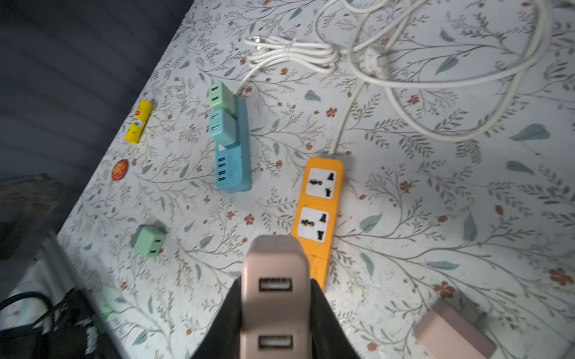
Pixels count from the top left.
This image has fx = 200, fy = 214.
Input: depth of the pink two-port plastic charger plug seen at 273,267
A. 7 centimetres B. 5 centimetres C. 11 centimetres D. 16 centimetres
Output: A. 7 centimetres
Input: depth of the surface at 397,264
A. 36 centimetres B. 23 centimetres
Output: B. 23 centimetres
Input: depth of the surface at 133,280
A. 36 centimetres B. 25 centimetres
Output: A. 36 centimetres
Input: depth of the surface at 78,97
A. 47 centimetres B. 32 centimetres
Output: A. 47 centimetres
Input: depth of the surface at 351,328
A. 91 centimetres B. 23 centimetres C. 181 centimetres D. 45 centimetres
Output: B. 23 centimetres
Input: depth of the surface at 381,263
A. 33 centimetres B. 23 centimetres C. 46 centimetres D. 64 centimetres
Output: B. 23 centimetres
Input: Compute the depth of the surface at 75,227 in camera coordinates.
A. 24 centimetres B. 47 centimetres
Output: B. 47 centimetres
